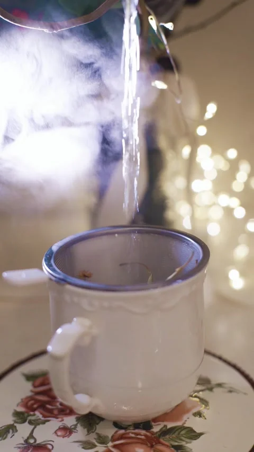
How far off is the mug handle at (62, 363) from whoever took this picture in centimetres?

30.4

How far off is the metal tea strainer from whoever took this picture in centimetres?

39.0

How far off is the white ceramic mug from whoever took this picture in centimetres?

31.5

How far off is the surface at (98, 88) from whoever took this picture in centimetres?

49.2

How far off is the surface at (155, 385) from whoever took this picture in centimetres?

32.4

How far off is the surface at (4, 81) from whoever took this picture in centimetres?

48.6

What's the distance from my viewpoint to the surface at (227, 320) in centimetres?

46.9

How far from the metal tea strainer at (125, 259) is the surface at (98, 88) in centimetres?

15.4

